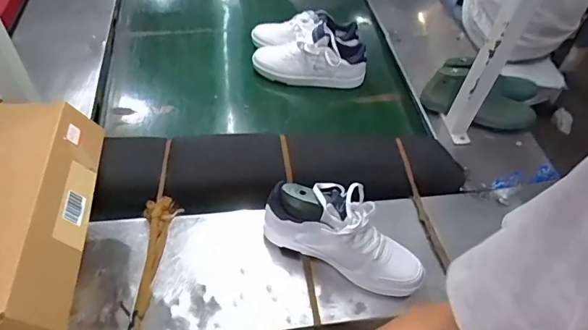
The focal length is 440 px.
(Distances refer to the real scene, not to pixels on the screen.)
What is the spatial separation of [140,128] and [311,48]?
1.485 ft

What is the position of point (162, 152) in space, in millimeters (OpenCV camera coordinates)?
(-259, -25, 874)

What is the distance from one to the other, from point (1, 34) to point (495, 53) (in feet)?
2.78

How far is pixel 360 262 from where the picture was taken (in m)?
0.72

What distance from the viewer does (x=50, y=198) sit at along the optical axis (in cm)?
62.1

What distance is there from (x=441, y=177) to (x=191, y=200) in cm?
50.6

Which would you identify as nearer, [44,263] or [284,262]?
[44,263]

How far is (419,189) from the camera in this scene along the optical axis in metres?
0.90

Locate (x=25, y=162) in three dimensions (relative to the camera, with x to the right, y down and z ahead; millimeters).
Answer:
(-396, -4, 654)

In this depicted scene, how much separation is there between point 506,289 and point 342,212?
1.387 feet

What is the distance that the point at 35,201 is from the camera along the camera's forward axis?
1.962ft

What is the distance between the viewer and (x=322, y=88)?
1.14m

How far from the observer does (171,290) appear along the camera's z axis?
2.380 ft

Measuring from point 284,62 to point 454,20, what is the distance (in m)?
0.71

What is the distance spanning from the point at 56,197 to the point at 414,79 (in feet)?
3.11

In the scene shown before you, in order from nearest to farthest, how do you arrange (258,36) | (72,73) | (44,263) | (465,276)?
(465,276), (44,263), (72,73), (258,36)

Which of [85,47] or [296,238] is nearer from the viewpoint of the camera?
[296,238]

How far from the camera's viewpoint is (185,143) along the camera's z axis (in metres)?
0.88

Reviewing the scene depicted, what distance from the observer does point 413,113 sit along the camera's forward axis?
116.6cm

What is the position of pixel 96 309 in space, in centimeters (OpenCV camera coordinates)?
(-31.5, 23.0, 70.6)

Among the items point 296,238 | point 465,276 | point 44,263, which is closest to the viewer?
point 465,276

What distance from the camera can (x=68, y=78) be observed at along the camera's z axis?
1.08 meters

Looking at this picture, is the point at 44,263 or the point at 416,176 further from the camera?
the point at 416,176
